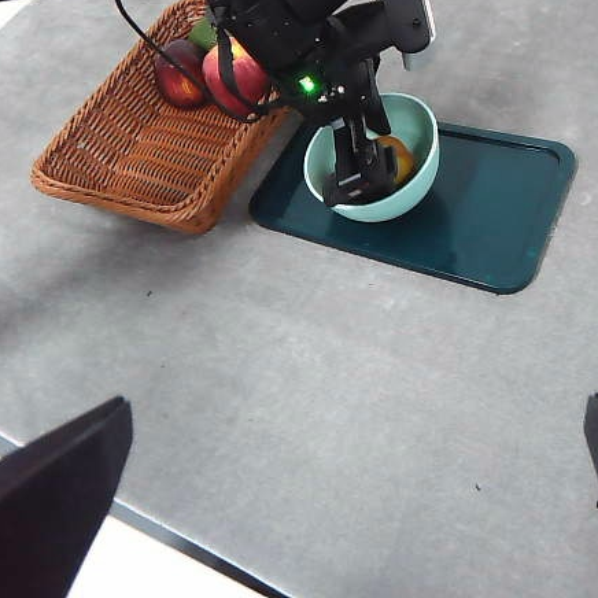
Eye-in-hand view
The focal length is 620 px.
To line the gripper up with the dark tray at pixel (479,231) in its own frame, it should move 10 centimeters right and 9 centimeters down.
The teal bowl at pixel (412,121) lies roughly 44 centimeters from the fingertips.
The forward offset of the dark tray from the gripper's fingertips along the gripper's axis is 39 centimeters.
